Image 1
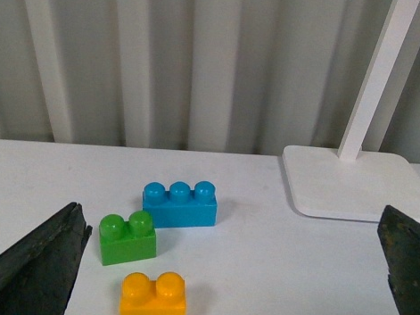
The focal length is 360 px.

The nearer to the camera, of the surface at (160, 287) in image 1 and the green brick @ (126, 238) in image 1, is the surface at (160, 287) in image 1.
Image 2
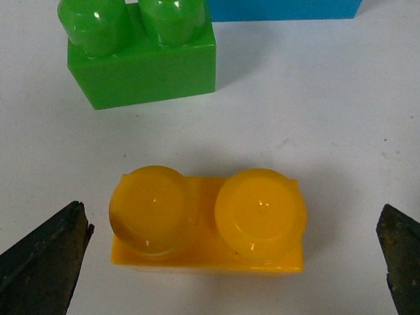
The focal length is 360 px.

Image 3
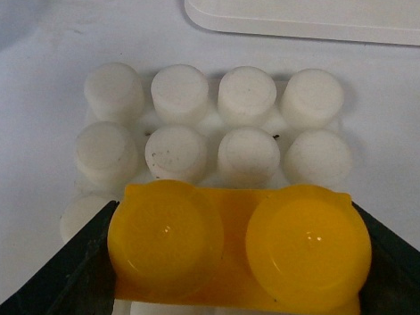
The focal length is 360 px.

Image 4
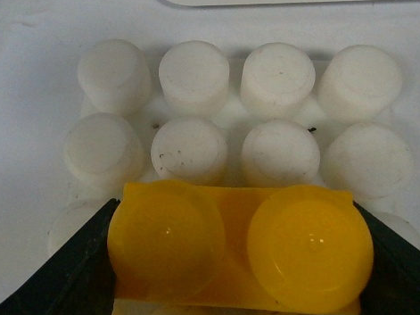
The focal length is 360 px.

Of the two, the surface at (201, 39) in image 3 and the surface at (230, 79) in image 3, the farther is the surface at (201, 39) in image 3.
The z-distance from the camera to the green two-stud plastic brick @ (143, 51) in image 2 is 14.3 cm.
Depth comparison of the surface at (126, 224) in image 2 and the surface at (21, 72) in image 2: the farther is the surface at (21, 72) in image 2.
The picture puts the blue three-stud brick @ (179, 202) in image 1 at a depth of 46.3 cm.
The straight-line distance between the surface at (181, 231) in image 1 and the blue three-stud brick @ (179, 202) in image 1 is 4.6 cm.
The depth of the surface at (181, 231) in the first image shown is 48.3 cm.
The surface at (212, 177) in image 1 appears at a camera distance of 59.4 cm.
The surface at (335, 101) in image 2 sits 18.3 cm from the camera.
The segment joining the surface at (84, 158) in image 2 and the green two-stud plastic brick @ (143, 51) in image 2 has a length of 6.1 cm.
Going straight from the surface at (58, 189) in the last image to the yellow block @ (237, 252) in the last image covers 7.9 cm.
